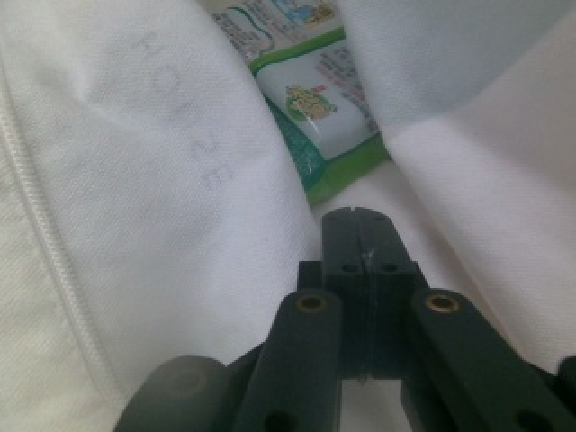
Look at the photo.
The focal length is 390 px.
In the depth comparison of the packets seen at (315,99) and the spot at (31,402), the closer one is the spot at (31,402).
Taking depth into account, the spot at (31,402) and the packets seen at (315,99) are 0.12 m apart.
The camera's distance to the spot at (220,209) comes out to 0.10 m.
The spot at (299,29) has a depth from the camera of 0.17 m.
